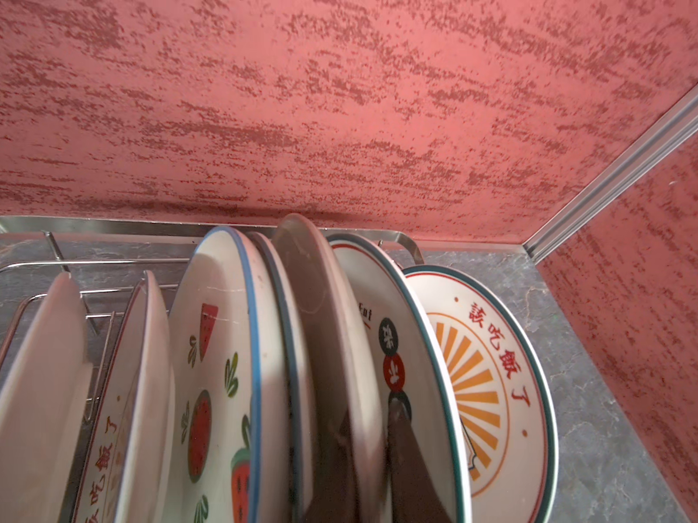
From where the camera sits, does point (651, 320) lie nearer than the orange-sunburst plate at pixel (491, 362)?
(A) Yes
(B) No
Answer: B
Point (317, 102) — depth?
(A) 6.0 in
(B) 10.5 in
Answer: B
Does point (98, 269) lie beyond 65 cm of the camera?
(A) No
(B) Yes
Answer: A
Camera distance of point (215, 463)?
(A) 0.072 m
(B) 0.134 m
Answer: B
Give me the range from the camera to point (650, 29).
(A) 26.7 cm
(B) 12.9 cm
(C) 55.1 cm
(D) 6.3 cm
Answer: A
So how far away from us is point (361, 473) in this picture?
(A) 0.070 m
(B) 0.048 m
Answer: A
